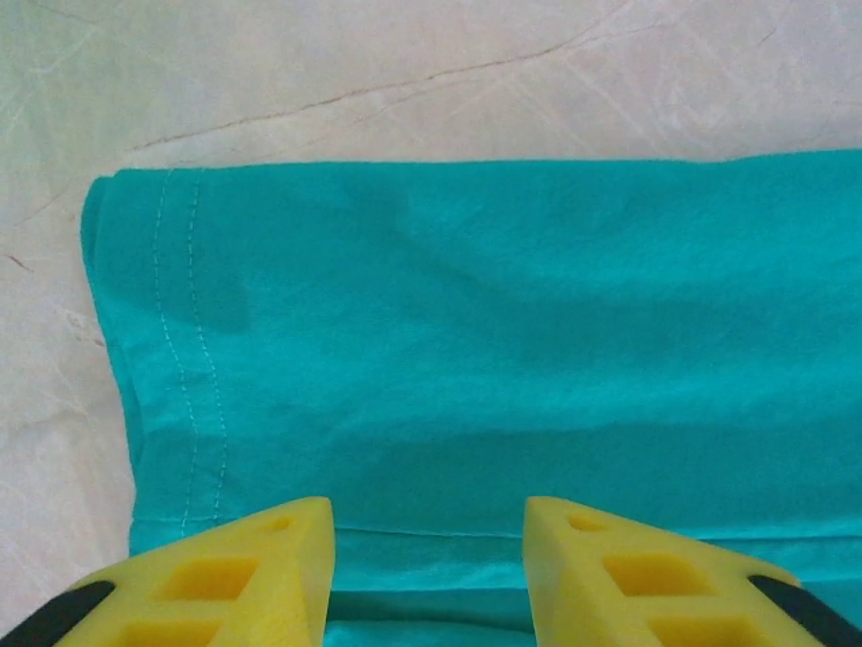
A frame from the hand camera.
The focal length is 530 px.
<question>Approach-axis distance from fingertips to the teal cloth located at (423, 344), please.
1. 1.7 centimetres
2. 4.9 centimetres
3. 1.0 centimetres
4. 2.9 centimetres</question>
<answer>4</answer>
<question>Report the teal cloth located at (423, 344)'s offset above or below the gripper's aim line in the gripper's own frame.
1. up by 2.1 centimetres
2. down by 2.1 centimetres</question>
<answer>1</answer>
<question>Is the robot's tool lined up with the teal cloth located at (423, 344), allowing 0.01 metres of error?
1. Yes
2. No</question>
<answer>2</answer>
